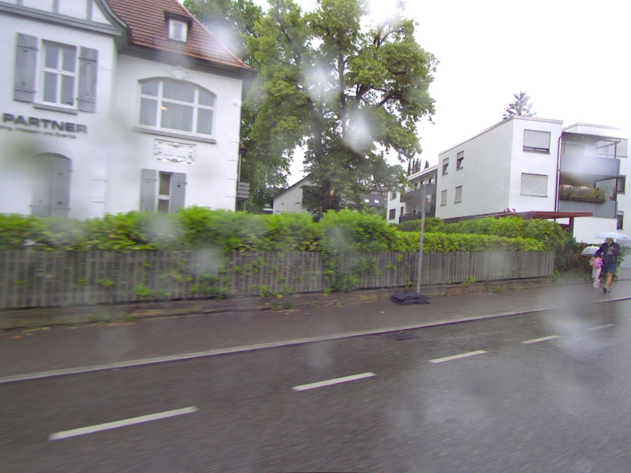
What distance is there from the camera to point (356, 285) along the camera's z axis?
9.01 meters

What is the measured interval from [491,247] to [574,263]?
7182 mm

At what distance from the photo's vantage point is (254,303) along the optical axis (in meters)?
7.34

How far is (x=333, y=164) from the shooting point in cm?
2374

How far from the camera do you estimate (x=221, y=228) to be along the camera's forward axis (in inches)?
282

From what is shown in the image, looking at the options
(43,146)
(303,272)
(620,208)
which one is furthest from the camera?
(620,208)

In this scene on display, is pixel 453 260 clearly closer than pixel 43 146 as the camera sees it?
Yes

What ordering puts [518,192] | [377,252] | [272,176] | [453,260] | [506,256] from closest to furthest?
[377,252], [453,260], [506,256], [518,192], [272,176]

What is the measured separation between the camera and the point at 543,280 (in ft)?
41.0

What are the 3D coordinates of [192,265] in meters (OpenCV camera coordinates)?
(-2.16, 0.48, 6.88)

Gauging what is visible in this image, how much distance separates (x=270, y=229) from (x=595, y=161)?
27.5 m

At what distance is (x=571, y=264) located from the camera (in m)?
14.6

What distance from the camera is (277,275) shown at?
25.3 feet

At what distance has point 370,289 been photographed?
345 inches

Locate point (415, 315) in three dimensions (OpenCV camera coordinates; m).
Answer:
(2.52, 1.91, 9.65)

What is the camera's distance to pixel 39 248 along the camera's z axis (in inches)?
250

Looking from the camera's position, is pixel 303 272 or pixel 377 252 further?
pixel 377 252

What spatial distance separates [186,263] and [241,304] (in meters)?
1.22

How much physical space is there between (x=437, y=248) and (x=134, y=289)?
713 centimetres

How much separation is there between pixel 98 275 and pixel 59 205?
8209mm

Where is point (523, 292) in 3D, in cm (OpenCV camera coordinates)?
(581, 150, 1069)

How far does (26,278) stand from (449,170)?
1286 inches

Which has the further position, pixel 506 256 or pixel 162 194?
pixel 162 194
